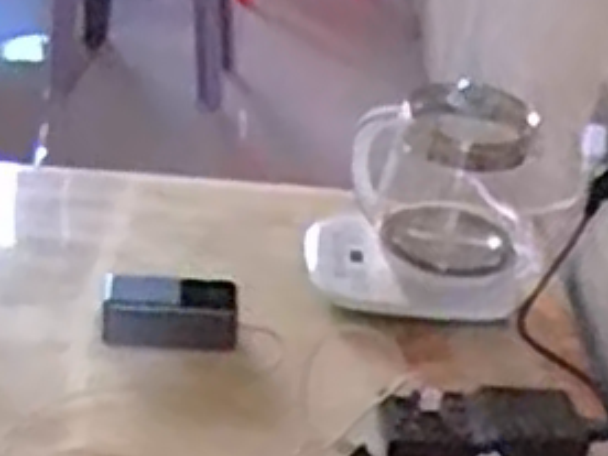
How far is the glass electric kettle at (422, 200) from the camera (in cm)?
134.3
